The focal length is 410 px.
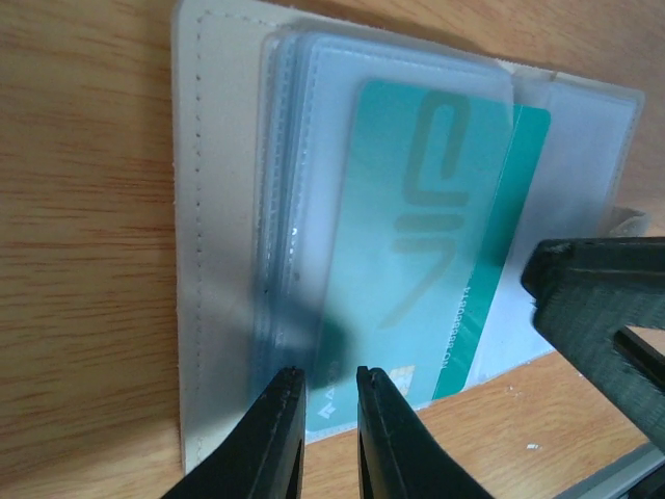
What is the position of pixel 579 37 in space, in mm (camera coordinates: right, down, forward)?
(74, -62, 119)

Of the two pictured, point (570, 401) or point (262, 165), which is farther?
point (570, 401)

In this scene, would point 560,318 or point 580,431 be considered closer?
point 560,318

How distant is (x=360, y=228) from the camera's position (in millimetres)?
86

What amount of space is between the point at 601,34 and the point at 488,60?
0.180 feet

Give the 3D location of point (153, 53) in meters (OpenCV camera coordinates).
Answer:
(-0.029, -0.032, 0.066)

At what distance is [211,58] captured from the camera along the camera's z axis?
0.067 meters

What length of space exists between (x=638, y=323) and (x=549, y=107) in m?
0.061

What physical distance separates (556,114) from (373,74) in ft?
0.225

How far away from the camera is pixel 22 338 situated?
70 mm

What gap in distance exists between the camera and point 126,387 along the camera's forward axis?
0.270ft

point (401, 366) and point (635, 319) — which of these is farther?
point (401, 366)

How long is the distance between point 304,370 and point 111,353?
4.0cm

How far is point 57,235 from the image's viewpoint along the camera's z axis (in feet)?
0.221

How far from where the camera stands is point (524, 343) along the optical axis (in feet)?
0.496

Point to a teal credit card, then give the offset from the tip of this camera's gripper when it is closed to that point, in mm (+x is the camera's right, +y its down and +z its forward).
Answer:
[416,239], offset (19, -35, -1)

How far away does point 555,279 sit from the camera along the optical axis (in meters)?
0.092

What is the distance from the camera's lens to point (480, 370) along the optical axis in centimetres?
13.7
